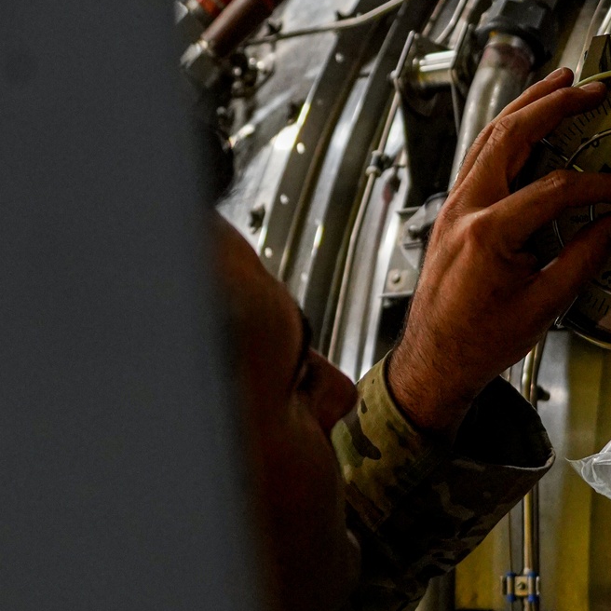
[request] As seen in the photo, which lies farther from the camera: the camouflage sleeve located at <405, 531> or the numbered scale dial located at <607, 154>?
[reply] camouflage sleeve
